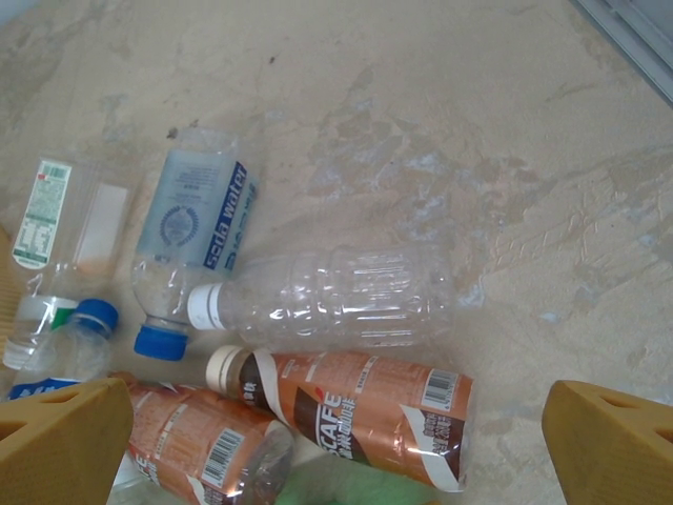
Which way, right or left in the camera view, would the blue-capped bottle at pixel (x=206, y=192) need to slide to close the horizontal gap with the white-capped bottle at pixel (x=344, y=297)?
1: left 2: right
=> 2: right
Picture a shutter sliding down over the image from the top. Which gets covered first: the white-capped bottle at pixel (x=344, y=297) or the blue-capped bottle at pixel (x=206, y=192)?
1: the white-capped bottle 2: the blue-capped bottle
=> 2: the blue-capped bottle
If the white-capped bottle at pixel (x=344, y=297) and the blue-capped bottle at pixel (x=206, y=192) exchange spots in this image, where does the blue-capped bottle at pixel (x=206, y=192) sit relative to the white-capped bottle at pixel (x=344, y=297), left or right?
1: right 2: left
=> 1: right
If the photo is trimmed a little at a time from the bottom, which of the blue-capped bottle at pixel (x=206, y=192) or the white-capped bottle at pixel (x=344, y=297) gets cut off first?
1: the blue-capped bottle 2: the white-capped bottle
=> 2: the white-capped bottle
